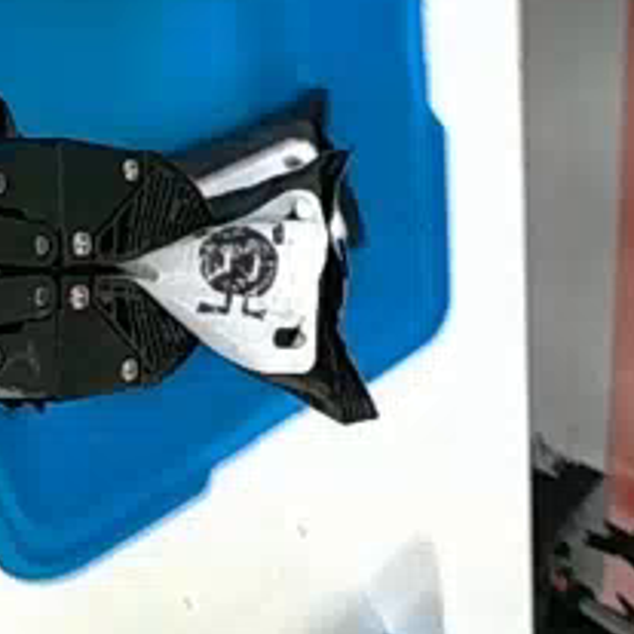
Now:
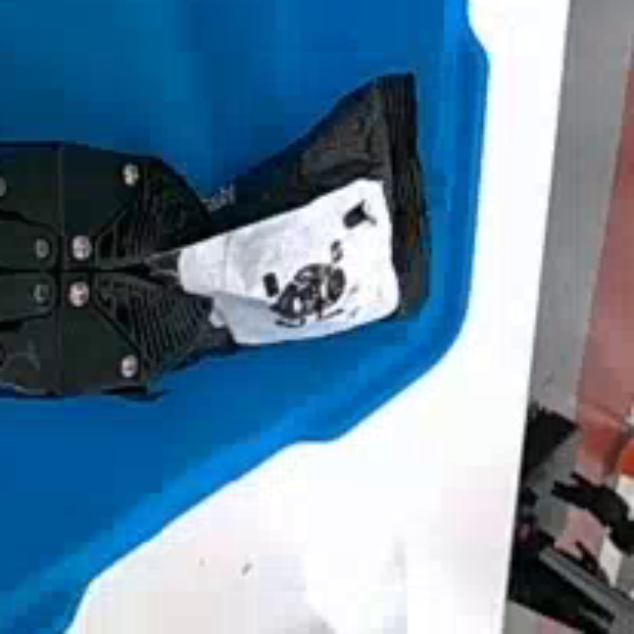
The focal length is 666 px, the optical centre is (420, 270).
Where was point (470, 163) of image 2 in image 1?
[437, 202]
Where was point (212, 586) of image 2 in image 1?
[275, 546]
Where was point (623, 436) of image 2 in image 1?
out of view
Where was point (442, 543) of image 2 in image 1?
[462, 540]
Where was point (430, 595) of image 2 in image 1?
[456, 590]
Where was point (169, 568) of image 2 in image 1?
[244, 524]
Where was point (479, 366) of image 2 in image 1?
[477, 378]
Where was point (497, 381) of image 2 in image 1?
[496, 393]
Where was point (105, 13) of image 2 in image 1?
[202, 126]
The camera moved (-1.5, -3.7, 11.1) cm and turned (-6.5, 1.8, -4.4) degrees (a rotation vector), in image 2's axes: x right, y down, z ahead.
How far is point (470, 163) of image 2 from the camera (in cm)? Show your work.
Match in image 1: (437, 202)
Lens distortion: small
Without the rotation = (437, 202) rotated by (6.5, -1.8, 4.4) degrees = (424, 125)
Disparity in x = 424 - 470 = -46 px
Pixels from centre = 424 - 420 = 4 px
Depth = (focal length * move right - pixels from centre * move ahead) / disparity = (666 * (-1.5) - 4 * 11.1) / (-46) = (-999 - 44.4) / (-46) = -1043.4 / (-46) = 22.7 cm
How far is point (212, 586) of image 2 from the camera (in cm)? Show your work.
Match in image 1: (275, 546)
Lens distortion: small
Without the rotation = (275, 546) rotated by (6.5, -1.8, 4.4) degrees = (242, 451)
Disparity in y = 451 - 586 = -135 px
Pixels from centre = 451 - 270 = 181 px
Depth = (focal length * move down - pixels from centre * move ahead) / disparity = (666 * (-3.7) - 181 * 11.1) / (-135) = (-2464.2 - 2009.1) / (-135) = -4473.3 / (-135) = 33.1 cm
